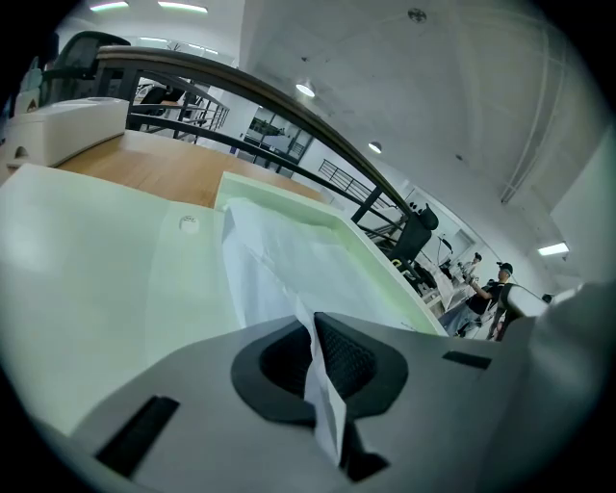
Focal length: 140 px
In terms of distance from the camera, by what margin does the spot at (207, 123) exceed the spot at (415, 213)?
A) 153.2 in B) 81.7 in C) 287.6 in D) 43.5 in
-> D
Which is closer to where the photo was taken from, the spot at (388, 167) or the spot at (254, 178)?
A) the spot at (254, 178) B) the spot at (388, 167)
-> A
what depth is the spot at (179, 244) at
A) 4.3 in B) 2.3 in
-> A
